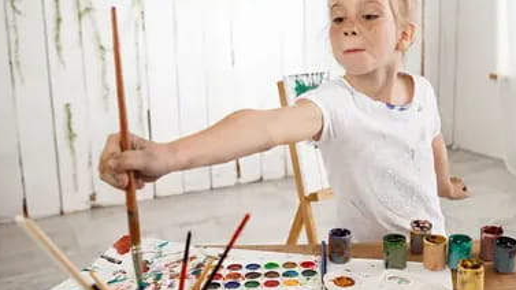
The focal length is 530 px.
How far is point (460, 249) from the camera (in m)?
0.99
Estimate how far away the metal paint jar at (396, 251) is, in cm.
99.1
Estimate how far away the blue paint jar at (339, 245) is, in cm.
101.7
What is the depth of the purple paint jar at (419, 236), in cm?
105.5
